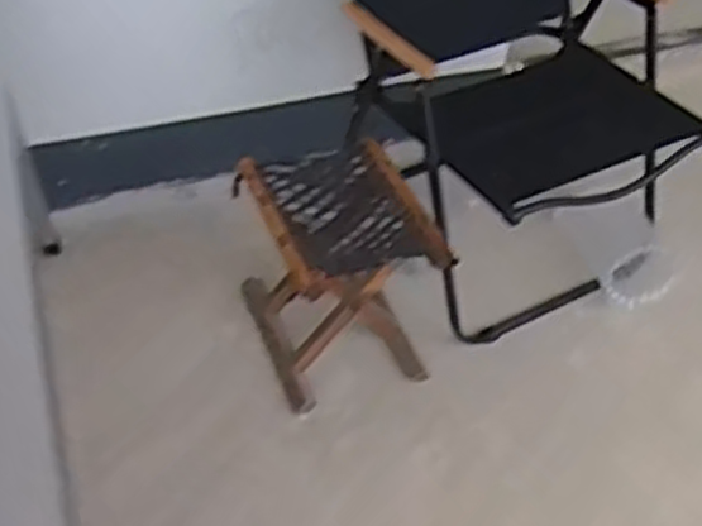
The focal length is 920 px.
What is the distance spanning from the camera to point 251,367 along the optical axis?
5.351 ft

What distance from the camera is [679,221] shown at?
183.8 centimetres

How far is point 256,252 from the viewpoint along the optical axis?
1.696 meters

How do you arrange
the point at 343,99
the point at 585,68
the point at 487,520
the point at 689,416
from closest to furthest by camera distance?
the point at 487,520 < the point at 689,416 < the point at 585,68 < the point at 343,99

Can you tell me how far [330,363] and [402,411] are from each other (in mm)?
149

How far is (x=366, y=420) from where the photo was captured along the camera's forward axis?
1.543 meters

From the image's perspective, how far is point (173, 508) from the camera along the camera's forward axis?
1.437m

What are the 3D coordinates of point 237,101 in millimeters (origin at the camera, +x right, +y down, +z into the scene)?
(-221, -311, 1853)

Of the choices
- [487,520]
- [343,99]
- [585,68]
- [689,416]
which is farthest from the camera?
[343,99]

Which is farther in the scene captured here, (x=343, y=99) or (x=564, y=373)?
(x=343, y=99)

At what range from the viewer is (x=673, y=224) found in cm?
182.8

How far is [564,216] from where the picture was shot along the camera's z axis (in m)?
1.831

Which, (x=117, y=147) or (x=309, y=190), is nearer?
(x=309, y=190)

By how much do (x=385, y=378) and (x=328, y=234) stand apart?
0.291 m

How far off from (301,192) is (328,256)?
0.130 m

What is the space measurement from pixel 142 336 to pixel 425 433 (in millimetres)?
508

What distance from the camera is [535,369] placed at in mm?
1648

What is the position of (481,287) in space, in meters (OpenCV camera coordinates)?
(0.250, 0.050, 1.751)

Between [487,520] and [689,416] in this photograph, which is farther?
[689,416]

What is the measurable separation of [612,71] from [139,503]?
1.139 m

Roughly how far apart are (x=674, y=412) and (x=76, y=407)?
102.3cm

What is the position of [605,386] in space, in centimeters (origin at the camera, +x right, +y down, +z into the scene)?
(45.9, 22.4, 162.5)

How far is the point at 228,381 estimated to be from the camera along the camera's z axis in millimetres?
1605
